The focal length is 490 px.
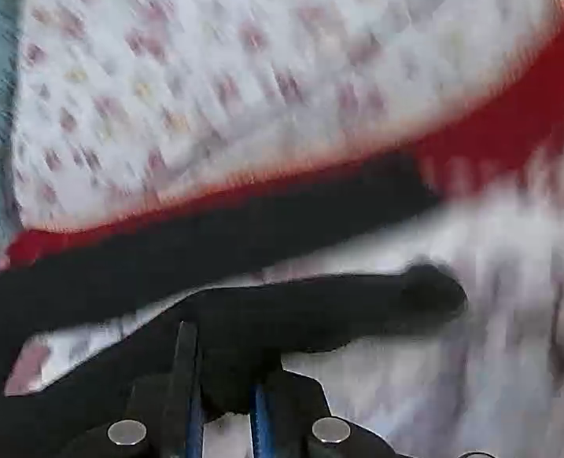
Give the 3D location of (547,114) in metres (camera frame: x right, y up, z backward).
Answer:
(0.210, 0.086, -0.330)

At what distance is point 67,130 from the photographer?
53.9cm

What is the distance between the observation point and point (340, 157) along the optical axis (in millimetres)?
436

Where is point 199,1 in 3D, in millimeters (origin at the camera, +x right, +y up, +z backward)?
(-81, 237, -461)

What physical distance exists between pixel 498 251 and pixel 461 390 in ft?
0.337

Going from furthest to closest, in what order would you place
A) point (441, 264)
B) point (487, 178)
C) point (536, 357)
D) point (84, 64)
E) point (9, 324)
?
point (84, 64) → point (9, 324) → point (487, 178) → point (441, 264) → point (536, 357)

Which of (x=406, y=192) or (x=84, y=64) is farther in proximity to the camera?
(x=84, y=64)

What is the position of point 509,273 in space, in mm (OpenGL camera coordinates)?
(143, -28, -279)

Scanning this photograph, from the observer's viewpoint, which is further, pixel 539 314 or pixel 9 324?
pixel 9 324

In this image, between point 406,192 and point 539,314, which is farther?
point 406,192

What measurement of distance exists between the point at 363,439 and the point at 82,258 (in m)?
0.406

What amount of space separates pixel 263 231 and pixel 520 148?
220 millimetres

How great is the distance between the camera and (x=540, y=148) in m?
0.334

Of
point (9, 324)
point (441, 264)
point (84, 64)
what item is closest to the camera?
point (441, 264)

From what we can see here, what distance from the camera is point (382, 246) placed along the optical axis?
1.095 feet

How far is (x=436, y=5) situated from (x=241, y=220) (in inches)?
10.51

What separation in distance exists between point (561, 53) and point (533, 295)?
0.193m

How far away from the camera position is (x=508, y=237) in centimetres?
30.0

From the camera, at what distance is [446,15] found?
15.69 inches

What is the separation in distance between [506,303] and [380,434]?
0.106m

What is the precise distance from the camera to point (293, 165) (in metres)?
0.457

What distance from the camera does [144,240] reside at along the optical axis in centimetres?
42.0

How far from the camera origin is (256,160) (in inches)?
19.19
